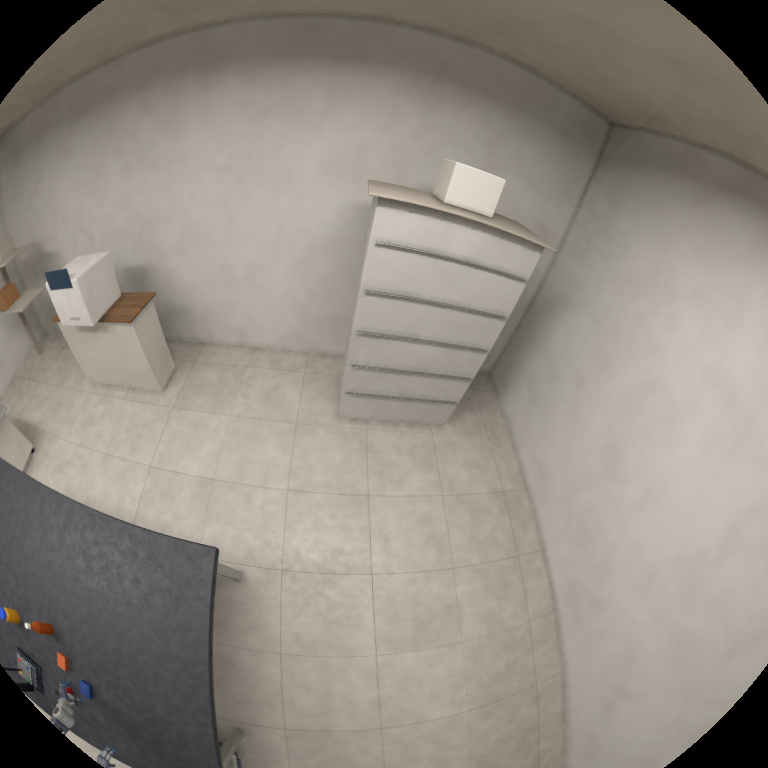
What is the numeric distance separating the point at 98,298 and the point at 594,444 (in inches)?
155.26

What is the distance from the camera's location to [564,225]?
6.332 ft

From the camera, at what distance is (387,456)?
2.304m

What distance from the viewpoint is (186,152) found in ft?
4.230

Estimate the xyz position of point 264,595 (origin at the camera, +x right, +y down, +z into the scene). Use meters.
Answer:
(-0.765, 1.355, 1.372)

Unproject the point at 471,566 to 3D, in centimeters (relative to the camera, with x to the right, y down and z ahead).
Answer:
(65.4, 136.5, 177.3)

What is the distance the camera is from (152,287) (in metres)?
2.098

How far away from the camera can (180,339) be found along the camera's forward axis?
2621 mm

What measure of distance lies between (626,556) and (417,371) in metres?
2.030

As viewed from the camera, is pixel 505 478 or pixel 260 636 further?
pixel 505 478

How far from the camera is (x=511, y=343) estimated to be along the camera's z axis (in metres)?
2.880

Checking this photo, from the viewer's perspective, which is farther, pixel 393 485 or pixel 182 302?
pixel 182 302

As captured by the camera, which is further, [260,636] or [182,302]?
[182,302]

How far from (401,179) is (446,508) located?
252.9cm

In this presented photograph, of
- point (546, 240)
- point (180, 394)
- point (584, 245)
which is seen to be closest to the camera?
point (584, 245)

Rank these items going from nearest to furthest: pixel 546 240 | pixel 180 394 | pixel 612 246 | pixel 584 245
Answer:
pixel 612 246 → pixel 584 245 → pixel 546 240 → pixel 180 394

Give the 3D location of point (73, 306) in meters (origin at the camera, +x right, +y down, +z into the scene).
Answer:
(-2.385, -0.595, 1.198)

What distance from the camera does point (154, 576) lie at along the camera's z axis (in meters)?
0.731

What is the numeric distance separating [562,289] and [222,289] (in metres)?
3.081

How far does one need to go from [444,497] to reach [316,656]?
1.541 meters

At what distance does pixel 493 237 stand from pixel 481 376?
212.7cm

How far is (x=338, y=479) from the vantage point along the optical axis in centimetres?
207.6

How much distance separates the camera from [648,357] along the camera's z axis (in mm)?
1260
